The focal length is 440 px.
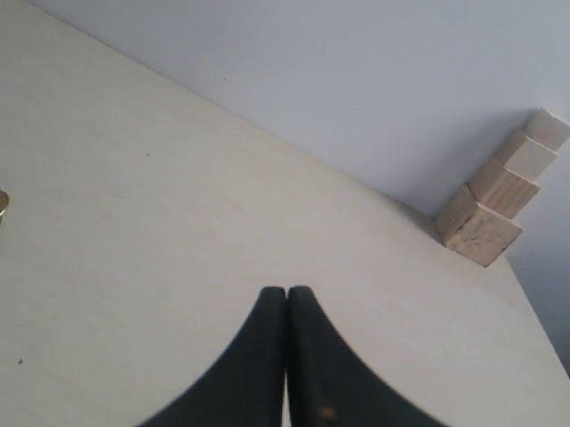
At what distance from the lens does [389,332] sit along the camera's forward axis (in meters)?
0.428

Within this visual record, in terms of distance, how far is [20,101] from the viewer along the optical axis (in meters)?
0.449

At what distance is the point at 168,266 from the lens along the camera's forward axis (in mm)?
367

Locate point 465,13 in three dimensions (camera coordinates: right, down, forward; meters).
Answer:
(0.225, -0.226, 0.548)

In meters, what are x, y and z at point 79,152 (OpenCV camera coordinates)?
(-0.198, -0.042, 0.429)

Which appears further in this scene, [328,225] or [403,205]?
[403,205]

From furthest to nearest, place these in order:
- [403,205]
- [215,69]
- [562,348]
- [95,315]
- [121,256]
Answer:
[562,348] → [403,205] → [215,69] → [121,256] → [95,315]

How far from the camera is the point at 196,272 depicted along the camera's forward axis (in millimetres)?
375

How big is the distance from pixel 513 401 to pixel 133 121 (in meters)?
0.499

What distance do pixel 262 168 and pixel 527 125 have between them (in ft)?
1.190

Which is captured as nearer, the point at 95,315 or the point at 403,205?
the point at 95,315

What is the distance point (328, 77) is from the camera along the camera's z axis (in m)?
0.614

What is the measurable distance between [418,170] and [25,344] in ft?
1.799

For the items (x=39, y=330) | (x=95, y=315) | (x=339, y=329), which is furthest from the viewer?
(x=339, y=329)

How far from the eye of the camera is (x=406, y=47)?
578 mm

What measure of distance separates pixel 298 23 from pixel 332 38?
0.161 ft

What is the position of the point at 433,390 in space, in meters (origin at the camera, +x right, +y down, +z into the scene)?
(0.131, 0.172, 0.390)

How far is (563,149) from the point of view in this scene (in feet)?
2.046

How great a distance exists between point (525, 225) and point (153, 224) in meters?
0.575

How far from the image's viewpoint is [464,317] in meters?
0.511

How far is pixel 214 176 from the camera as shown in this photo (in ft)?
1.661
